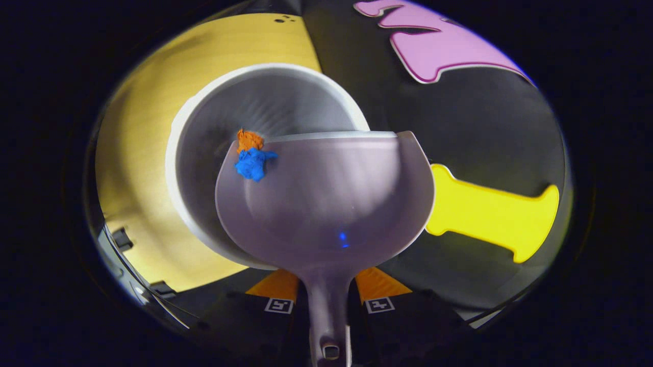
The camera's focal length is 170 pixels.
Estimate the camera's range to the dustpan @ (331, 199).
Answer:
6.0 in
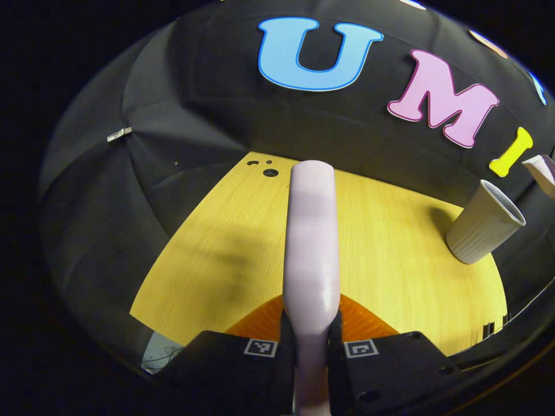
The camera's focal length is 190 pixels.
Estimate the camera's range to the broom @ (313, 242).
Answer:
4.3 in
